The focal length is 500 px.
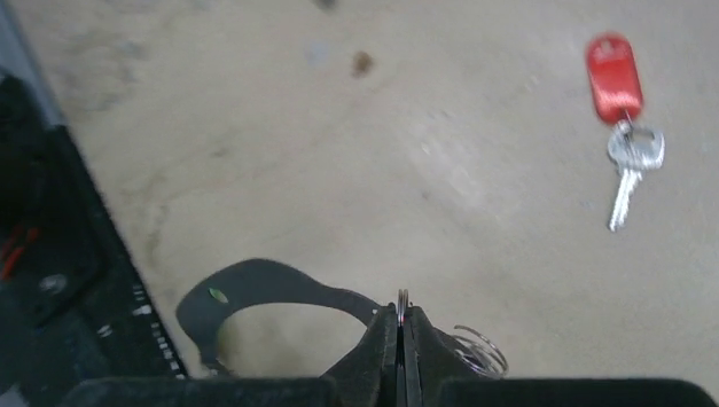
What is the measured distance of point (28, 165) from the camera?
37.1 cm

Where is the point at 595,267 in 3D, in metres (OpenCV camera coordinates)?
(0.115, 0.031, 0.233)

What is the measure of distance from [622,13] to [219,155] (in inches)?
10.14

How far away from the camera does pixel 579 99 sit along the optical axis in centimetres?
25.4

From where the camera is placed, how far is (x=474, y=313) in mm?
251

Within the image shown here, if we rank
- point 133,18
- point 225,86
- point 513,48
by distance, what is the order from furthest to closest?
1. point 133,18
2. point 225,86
3. point 513,48

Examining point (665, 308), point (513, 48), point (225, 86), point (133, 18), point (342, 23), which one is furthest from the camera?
point (133, 18)

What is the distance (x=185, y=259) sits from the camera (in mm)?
332

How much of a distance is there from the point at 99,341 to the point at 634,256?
0.328 meters

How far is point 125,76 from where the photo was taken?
39.3cm

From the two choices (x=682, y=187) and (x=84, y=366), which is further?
(x=84, y=366)

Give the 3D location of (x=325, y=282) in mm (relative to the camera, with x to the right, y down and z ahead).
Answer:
(-19, 45, 289)

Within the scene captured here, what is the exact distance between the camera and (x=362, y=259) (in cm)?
28.3

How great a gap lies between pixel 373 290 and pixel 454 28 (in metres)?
0.161

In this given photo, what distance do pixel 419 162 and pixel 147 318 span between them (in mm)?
201

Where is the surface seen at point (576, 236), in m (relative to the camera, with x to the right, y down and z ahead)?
(0.108, 0.017, 0.240)

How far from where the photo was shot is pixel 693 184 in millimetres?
224

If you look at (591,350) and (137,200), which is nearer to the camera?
(591,350)

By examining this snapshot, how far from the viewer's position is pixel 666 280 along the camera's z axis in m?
0.219

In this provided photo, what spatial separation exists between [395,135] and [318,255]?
8.3 cm

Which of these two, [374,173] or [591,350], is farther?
[374,173]

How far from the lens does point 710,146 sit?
8.83 inches
